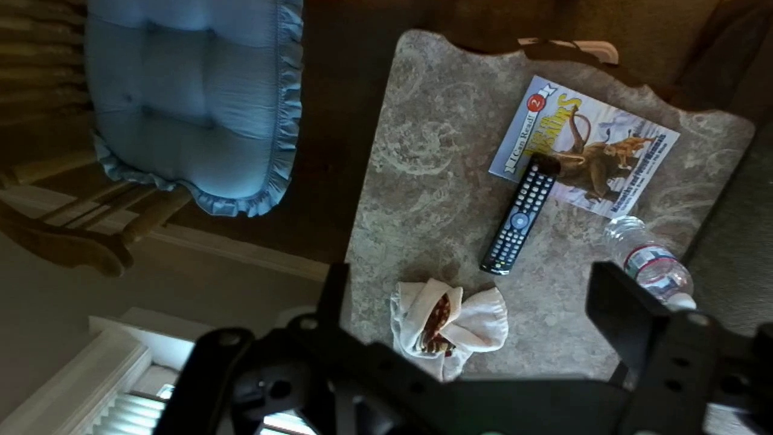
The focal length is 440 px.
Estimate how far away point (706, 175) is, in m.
0.651
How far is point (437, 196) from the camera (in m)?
0.715
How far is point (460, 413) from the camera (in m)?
0.075
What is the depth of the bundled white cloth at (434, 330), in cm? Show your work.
Actual size ≈ 20.5 cm
Opposite edges: (391, 330), (508, 330)
Size in pixels = 508 − 391 = 117 px
Depth = focal length × actual size ÷ size in pixels = 440 × 20.5 ÷ 117 = 77.1 cm
